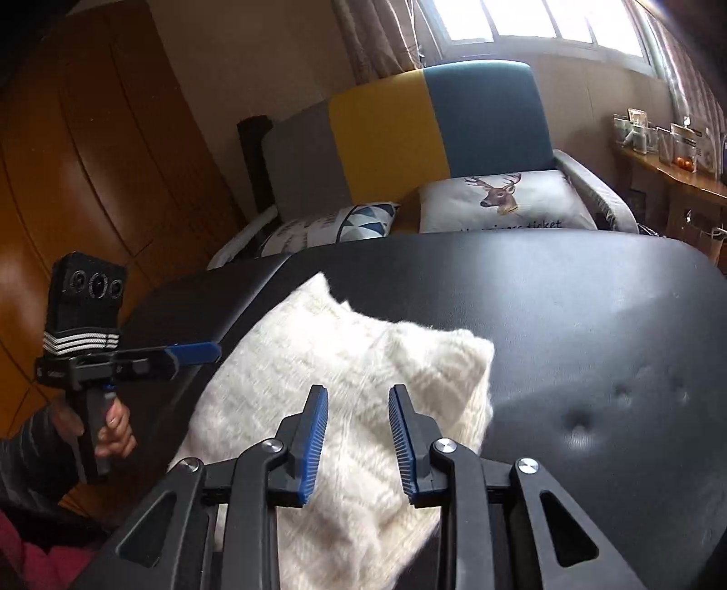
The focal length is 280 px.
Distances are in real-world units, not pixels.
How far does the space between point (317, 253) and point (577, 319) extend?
1.521 feet

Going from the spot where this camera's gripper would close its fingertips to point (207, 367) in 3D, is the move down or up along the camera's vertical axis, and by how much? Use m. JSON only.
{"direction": "down", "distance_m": 0.044}

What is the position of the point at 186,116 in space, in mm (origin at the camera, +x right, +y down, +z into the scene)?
(-998, -1167, 1085)

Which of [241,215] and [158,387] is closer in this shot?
[158,387]

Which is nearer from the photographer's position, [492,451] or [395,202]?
[492,451]

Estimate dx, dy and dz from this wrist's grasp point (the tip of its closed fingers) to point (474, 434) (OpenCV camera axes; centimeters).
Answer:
(7.2, 3.8, 2.4)

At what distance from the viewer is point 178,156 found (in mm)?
1125

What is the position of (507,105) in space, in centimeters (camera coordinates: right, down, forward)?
(49.1, -69.2, 61.9)

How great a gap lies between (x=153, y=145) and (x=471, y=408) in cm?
167.8

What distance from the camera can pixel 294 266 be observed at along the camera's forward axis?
0.54 metres

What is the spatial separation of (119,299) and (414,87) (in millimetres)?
1019

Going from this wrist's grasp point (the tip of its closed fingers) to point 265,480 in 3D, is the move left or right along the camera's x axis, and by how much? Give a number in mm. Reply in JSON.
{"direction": "left", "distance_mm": 24}

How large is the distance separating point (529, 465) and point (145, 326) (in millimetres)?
937

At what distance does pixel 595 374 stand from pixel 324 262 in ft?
1.46

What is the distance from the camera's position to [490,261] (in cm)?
33.9

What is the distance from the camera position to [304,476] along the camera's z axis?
0.06 metres

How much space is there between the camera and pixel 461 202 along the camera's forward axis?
69.2 centimetres

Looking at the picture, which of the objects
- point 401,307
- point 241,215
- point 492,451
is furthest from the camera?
point 241,215

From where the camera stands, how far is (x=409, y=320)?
31.4cm

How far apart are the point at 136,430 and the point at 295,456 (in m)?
0.47

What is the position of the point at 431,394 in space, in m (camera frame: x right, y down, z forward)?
(0.048, 0.051, 0.172)

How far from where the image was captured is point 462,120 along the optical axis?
71.4 cm

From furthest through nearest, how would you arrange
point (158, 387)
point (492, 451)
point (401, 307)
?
1. point (158, 387)
2. point (401, 307)
3. point (492, 451)

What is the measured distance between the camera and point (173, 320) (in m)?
0.60

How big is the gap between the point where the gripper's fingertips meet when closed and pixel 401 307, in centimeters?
21.5

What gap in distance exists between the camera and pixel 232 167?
55.58 inches

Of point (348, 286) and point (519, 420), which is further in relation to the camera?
point (348, 286)
